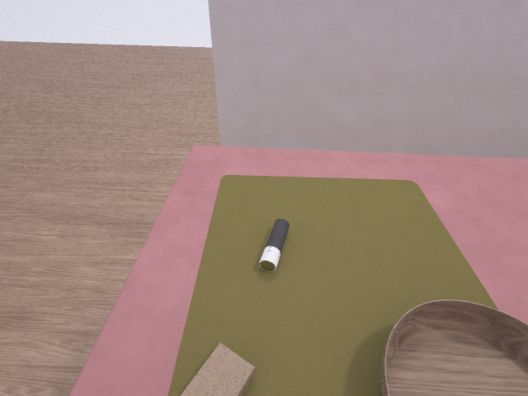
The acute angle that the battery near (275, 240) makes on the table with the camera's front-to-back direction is 16°.
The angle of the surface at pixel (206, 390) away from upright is 90°.
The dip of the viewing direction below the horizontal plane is 39°.
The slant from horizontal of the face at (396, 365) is 0°.
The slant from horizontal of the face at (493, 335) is 62°.
